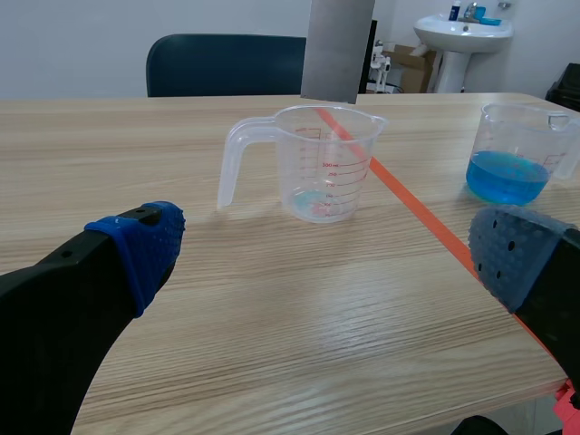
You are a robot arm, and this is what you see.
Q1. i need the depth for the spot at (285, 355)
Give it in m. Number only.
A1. 0.215

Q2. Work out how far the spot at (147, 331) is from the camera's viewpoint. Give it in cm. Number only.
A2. 22.2

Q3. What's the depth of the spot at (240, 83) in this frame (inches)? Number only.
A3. 28.0

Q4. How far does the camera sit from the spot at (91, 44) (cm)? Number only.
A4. 87.2

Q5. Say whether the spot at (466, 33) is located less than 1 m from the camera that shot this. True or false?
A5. False.

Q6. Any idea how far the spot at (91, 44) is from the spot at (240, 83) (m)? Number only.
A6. 0.455

